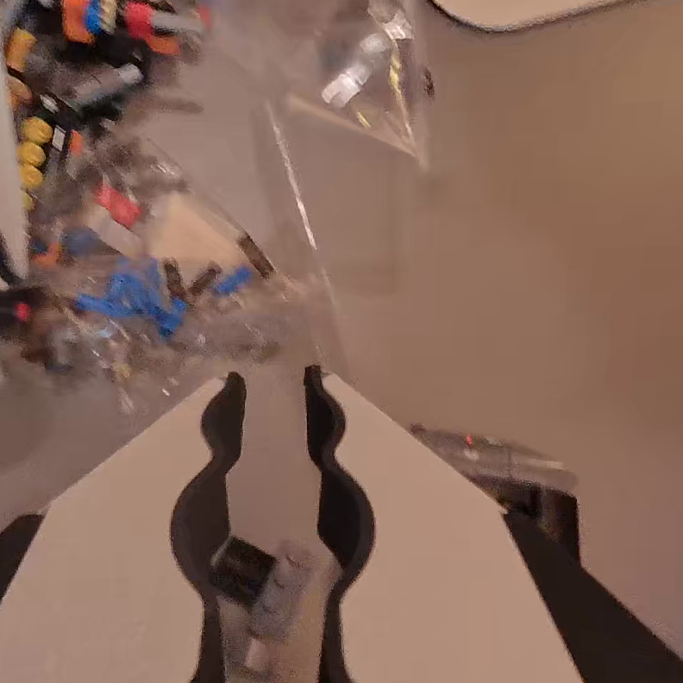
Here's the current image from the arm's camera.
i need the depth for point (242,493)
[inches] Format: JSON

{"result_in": 8.5}

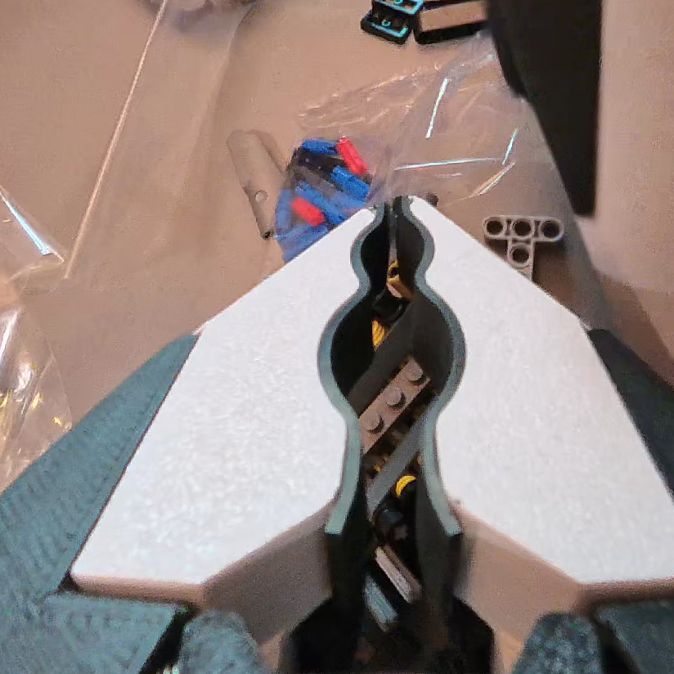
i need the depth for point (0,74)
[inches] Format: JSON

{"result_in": 10.0}

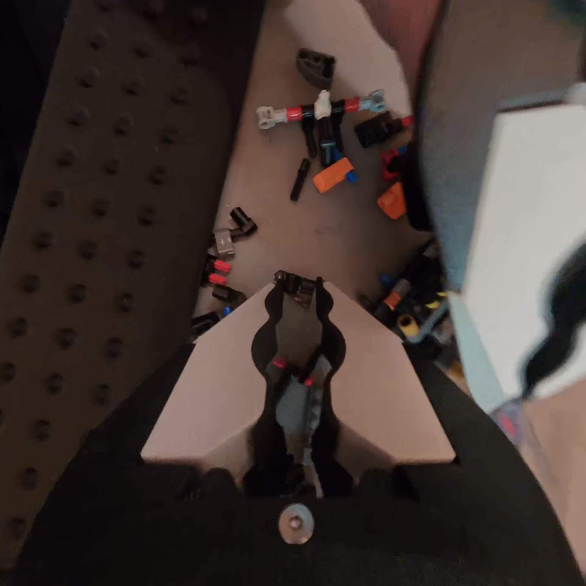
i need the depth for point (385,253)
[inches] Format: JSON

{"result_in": 6.9}

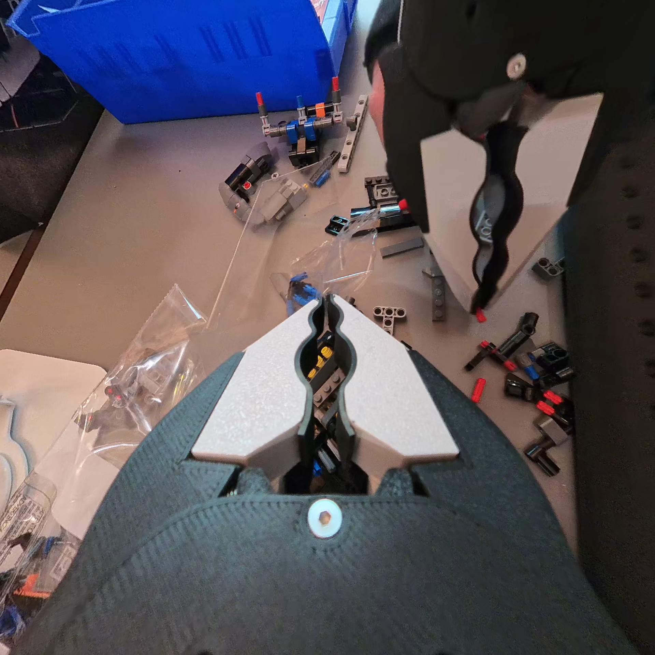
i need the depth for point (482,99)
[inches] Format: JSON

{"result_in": 4.4}

